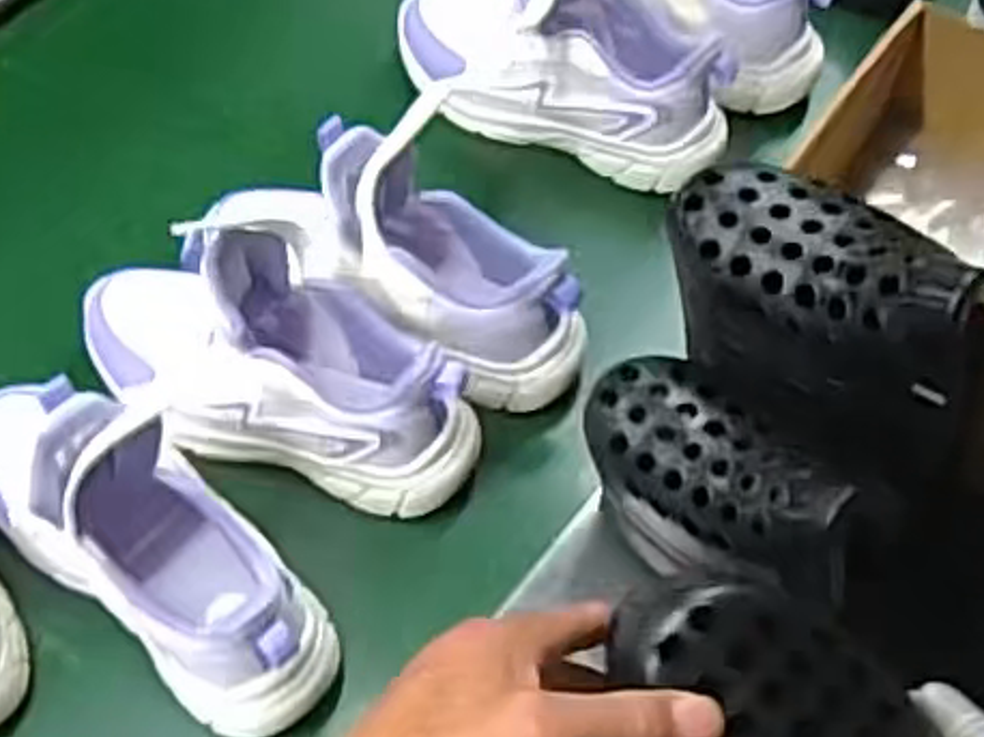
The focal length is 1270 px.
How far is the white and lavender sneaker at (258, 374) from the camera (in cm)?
70.2
